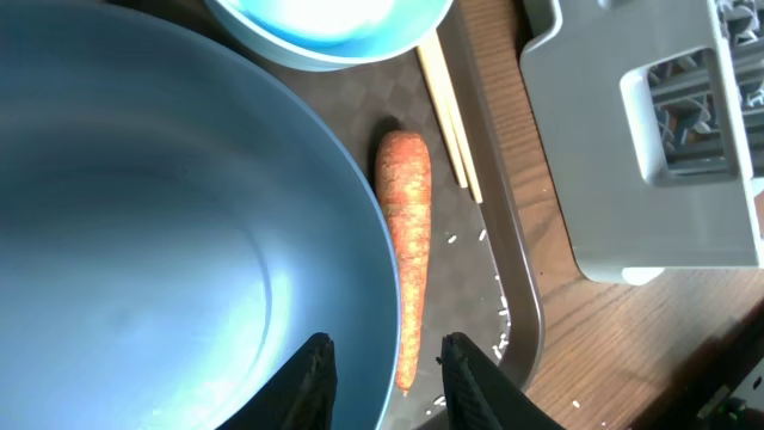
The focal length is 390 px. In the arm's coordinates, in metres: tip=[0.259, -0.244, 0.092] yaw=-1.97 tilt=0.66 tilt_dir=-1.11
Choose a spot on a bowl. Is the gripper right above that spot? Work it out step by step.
Bowl: at (197, 249)
Going straight down, the gripper lands at: (293, 294)
Offset right in the image ≈ -0.039 m
Offset up in the image ≈ 0.020 m
Image right, in the arm's axes = (cos(yaw), sin(yaw)) = (cos(-1.97), sin(-1.97)) = (-0.389, -0.921)
Image up, in the arm's axes = (-sin(yaw), cos(yaw)) = (0.921, -0.389)
Move = offset right × image right + offset up × image up = -0.039 × (-0.389, -0.921) + 0.020 × (0.921, -0.389) = (0.034, 0.028) m
Target = tip + move = (0.259, -0.244) + (0.034, 0.028) = (0.293, -0.216) m
Length of the move = √(0.034² + 0.028²) = 0.044 m
Lined up (within 0.02 m)? 0.044 ≥ 0.02, so no
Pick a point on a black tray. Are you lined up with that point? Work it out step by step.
Black tray: at (370, 99)
Going straight down, the gripper lands at: (293, 294)
Offset right in the image ≈ 0.041 m
Offset up in the image ≈ 0.096 m
Image right, in the arm's axes = (cos(yaw), sin(yaw)) = (cos(-1.97), sin(-1.97)) = (-0.389, -0.921)
Image up, in the arm's axes = (-sin(yaw), cos(yaw)) = (0.921, -0.389)
Move = offset right × image right + offset up × image up = 0.041 × (-0.389, -0.921) + 0.096 × (0.921, -0.389) = (0.072, -0.075) m
Target = tip + move = (0.259, -0.244) + (0.072, -0.075) = (0.331, -0.319) m
Length of the move = √(0.072² + (-0.075)²) = 0.104 m
Lined up (within 0.02 m)? 0.104 ≥ 0.02, so no
